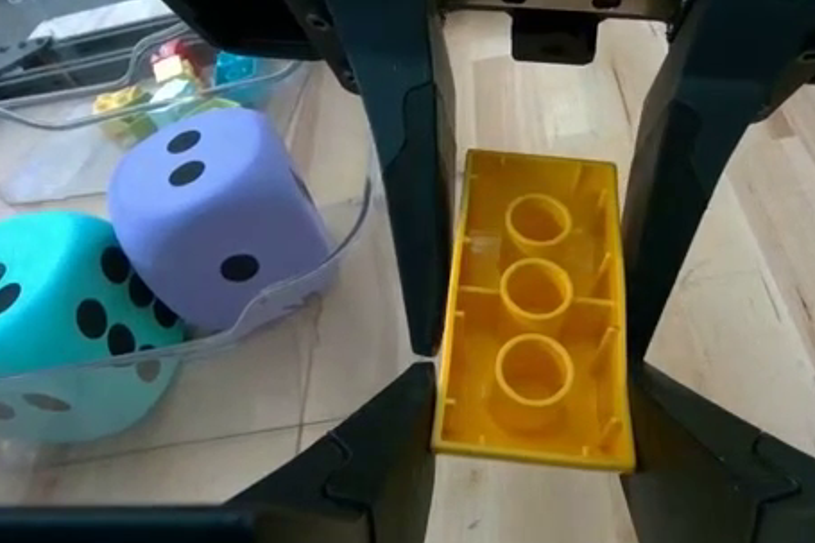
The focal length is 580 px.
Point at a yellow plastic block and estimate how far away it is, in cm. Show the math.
Pixel: (532, 366)
Endpoints: (449, 299), (623, 318)
Size in the image = √((623 − 449)² + (318 − 299)²) = 175 px
Physical size ≈ 3.1 cm
Distance from the camera = focal length × physical size / size in the image = 580 × 3.1 / 175 = 10.3 cm
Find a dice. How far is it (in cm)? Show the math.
Pixel: (219, 224)
Endpoints: (134, 266), (300, 181)
Size in the image = √((300 − 134)² + (266 − 181)²) = 186 px
Physical size ≈ 8.0 cm
Distance from the camera = focal length × physical size / size in the image = 580 × 8.0 / 186 = 24.9 cm
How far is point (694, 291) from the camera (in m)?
0.27
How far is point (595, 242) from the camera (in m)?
0.11
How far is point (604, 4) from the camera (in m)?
0.12
